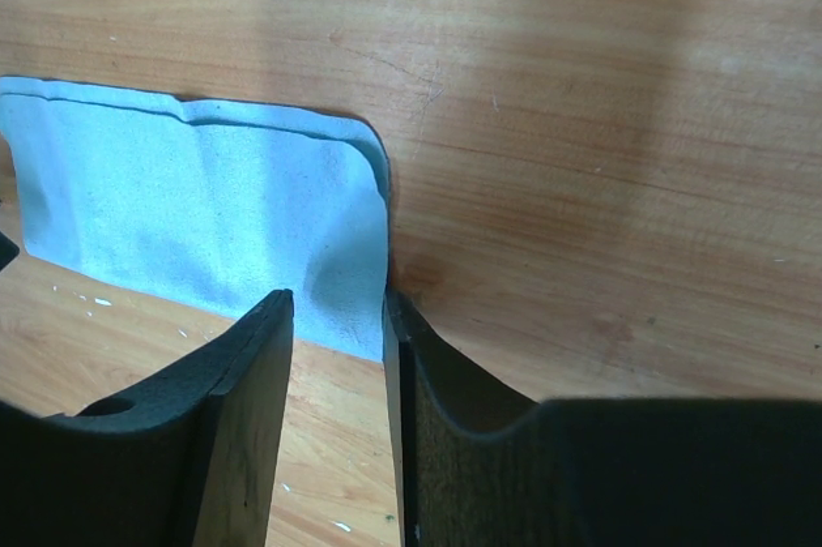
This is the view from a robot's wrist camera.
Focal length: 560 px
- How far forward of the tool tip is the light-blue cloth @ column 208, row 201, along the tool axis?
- 1.1 inches
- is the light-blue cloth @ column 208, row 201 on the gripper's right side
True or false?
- false
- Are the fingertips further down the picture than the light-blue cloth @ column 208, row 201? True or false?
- true
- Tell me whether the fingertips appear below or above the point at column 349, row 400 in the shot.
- above
